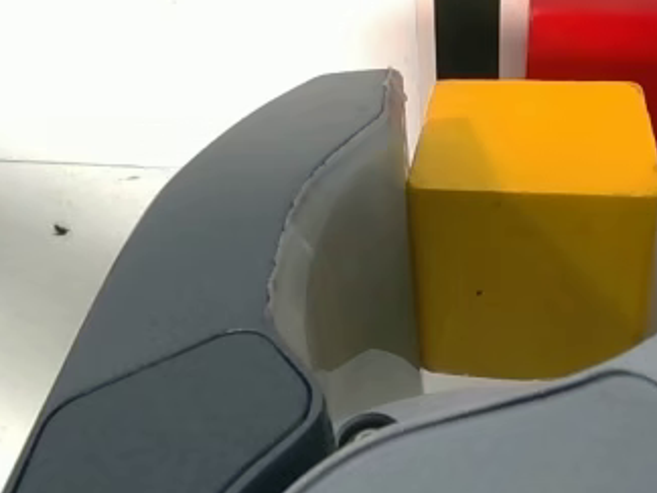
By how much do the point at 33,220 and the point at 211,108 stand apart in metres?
0.091

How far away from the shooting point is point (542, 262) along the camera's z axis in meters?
0.123

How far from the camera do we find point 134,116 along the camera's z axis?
25.7cm

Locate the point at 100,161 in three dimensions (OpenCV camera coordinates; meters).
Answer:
(-0.076, -0.029, 0.272)

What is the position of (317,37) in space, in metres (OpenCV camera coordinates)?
(-0.003, -0.060, 0.225)

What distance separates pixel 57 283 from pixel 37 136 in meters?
0.066

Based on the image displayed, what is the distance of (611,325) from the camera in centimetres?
12.7

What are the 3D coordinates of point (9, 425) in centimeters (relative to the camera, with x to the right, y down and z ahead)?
(-14.2, 7.9, 38.0)

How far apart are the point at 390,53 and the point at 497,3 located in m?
0.034

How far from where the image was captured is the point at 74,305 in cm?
32.0

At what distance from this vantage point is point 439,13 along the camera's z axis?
21.2 centimetres

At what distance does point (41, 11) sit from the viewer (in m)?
0.240

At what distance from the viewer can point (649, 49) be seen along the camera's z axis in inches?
6.53

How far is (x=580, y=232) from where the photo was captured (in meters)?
0.119

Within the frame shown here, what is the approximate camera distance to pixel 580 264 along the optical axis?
0.122m
